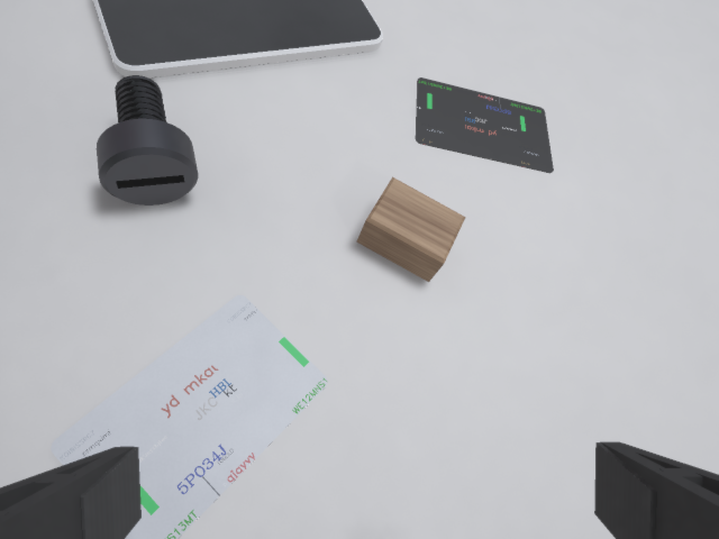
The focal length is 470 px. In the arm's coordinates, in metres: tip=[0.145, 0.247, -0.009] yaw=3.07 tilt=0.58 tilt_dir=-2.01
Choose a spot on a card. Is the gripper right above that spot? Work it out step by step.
Card: at (482, 126)
Where the gripper would land: (309, 495)
Offset right in the image ≈ 0.095 m
Offset up in the image ≈ 0.200 m
Image right, in the arm's axes = (cos(yaw), sin(yaw)) = (cos(3.07), sin(3.07)) = (-0.997, 0.072)
Image up, in the arm's axes = (-sin(yaw), cos(yaw)) = (-0.072, -0.997)
Move = offset right × image right + offset up × image up = 0.095 × (-0.997, 0.072) + 0.200 × (-0.072, -0.997) = (-0.109, -0.193) m
New position = tip + move = (0.145, 0.247) + (-0.109, -0.193) = (0.036, 0.054) m
Length of the move = √((-0.109)² + (-0.193)²) = 0.222 m
Lined up (within 0.02 m)? 0.222 ≥ 0.02, so no
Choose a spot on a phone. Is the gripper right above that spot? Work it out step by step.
Phone: at (230, 33)
Where the gripper would land: (309, 495)
Offset right in the image ≈ -0.056 m
Offset up in the image ≈ 0.231 m
Image right, in the arm's axes = (cos(yaw), sin(yaw)) = (cos(3.07), sin(3.07)) = (-0.997, 0.072)
Image up, in the arm's axes = (-sin(yaw), cos(yaw)) = (-0.072, -0.997)
Move = offset right × image right + offset up × image up = -0.056 × (-0.997, 0.072) + 0.231 × (-0.072, -0.997) = (0.039, -0.234) m
New position = tip + move = (0.145, 0.247) + (0.039, -0.234) = (0.184, 0.013) m
Length of the move = √(0.039² + (-0.234)²) = 0.237 m
Lined up (within 0.02 m)? 0.237 ≥ 0.02, so no
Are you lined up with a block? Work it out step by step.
Block: at (411, 229)
Where the gripper would land: (309, 495)
Offset right in the image ≈ 0.037 m
Offset up in the image ≈ 0.107 m
Image right, in the arm's axes = (cos(yaw), sin(yaw)) = (cos(3.07), sin(3.07)) = (-0.997, 0.072)
Image up, in the arm's axes = (-sin(yaw), cos(yaw)) = (-0.072, -0.997)
Move = offset right × image right + offset up × image up = 0.037 × (-0.997, 0.072) + 0.107 × (-0.072, -0.997) = (-0.045, -0.104) m
New position = tip + move = (0.145, 0.247) + (-0.045, -0.104) = (0.100, 0.143) m
Length of the move = √((-0.045)² + (-0.104)²) = 0.113 m
Lined up (within 0.02 m)? 0.113 ≥ 0.02, so no
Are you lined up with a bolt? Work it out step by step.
Bolt: at (144, 148)
Where the gripper would land: (309, 495)
Offset right in the image ≈ -0.074 m
Offset up in the image ≈ 0.119 m
Image right, in the arm's axes = (cos(yaw), sin(yaw)) = (cos(3.07), sin(3.07)) = (-0.997, 0.072)
Image up, in the arm's axes = (-sin(yaw), cos(yaw)) = (-0.072, -0.997)
Move = offset right × image right + offset up × image up = -0.074 × (-0.997, 0.072) + 0.119 × (-0.072, -0.997) = (0.065, -0.124) m
New position = tip + move = (0.145, 0.247) + (0.065, -0.124) = (0.210, 0.123) m
Length of the move = √(0.065² + (-0.124)²) = 0.140 m
Lined up (within 0.02 m)? 0.140 ≥ 0.02, so no
